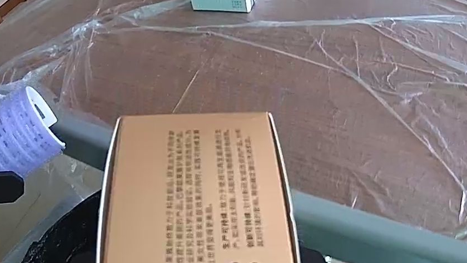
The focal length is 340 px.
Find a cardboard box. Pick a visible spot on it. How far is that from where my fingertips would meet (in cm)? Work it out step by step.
Where the fingertips would meet: at (201, 235), depth ≈ 12.9 cm
Cardboard box: at (198, 245), depth ≈ 7.4 cm
Forward = object depth − fingertip depth = 7.4 − 12.9 = -5.5 cm
Right of the fingertips ≈ -0.1 cm
Down from the fingertips ≈ -1.3 cm
Total distance = √(forward² + right² + down²) = √((-5.5)² + (-0.1)² + (-1.3)²) = 5.7 cm
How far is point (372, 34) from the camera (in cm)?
21.8
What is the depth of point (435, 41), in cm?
20.3
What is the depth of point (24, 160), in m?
0.15
